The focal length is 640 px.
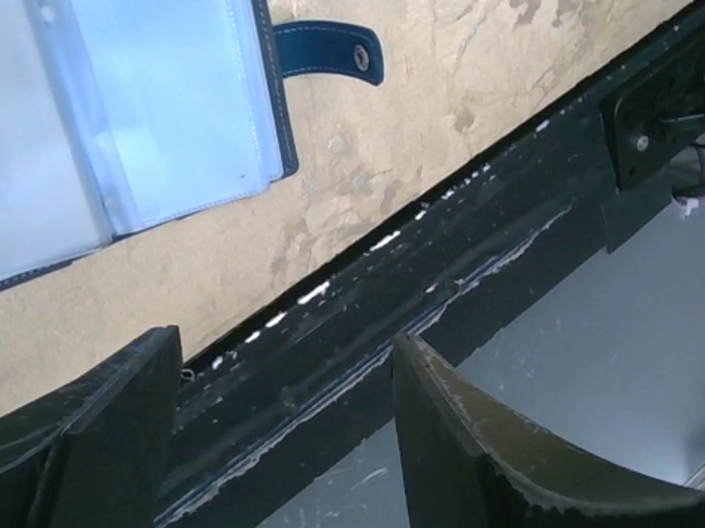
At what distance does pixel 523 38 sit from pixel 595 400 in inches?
12.01

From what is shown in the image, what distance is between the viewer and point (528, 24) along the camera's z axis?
0.324 metres

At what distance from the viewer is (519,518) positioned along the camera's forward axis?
63 millimetres

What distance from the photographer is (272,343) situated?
313 mm

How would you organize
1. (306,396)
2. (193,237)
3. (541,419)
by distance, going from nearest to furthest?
(193,237) → (306,396) → (541,419)

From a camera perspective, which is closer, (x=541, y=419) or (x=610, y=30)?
(x=610, y=30)

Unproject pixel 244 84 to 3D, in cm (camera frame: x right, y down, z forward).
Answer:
(-4.1, -6.8, 23.9)

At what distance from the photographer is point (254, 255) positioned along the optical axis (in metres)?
0.291

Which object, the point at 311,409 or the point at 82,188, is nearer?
the point at 82,188

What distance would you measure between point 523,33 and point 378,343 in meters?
0.178

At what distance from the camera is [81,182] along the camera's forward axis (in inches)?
9.00

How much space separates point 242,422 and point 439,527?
0.783 feet

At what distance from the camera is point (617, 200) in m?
0.417

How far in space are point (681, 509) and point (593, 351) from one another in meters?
0.467

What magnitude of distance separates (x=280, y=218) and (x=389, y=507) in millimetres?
225

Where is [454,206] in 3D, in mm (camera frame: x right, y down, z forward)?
(54, -31, 344)

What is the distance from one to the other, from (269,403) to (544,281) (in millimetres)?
190

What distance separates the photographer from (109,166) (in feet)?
0.759

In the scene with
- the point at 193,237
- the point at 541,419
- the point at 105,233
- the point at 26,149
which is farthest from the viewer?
the point at 541,419

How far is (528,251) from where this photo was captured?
0.387 meters

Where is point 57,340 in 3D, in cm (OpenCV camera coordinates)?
(-12.0, 3.1, 25.5)

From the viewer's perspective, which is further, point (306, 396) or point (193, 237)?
point (306, 396)

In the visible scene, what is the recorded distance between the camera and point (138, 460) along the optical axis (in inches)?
4.41
